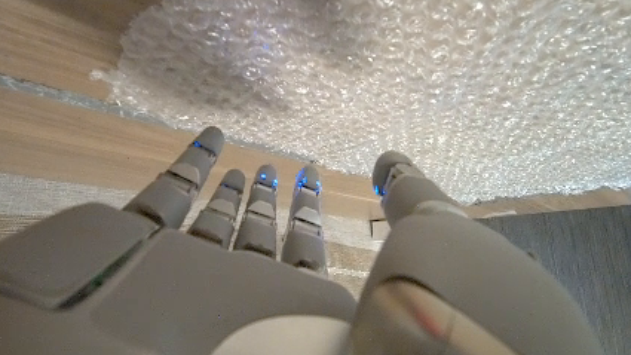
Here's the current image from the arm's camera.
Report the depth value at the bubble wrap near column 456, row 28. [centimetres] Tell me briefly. The bubble wrap near column 456, row 28 has a depth from the camera of 14.8 centimetres.
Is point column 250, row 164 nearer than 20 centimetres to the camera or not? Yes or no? no
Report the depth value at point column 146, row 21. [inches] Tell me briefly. Point column 146, row 21 appears at a camera distance of 5.3 inches.
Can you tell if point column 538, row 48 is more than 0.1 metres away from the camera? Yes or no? yes
